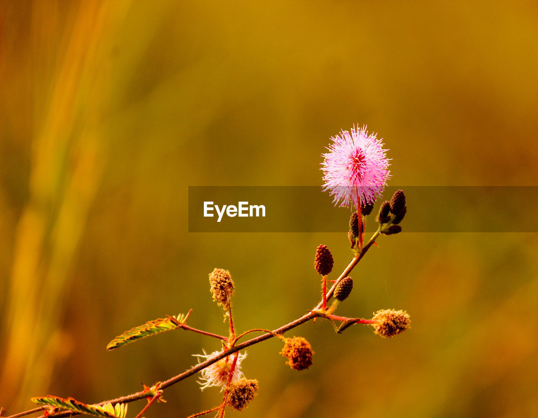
d_depth(the mimosa flower at column 355, row 168, the small green leaflet at column 148, row 330) ... 25 millimetres
pixel column 372, row 169 distance from viewpoint ... 163 millimetres
pixel column 397, row 209 z-depth ... 148 millimetres
3D distance between the mimosa flower at column 355, row 168 and the small green leaflet at column 148, row 330 ... 71 millimetres
pixel column 381, row 166 to pixel column 344, row 145 dist ... 12 millimetres
pixel column 344, row 145 z distance from camera ... 168 millimetres
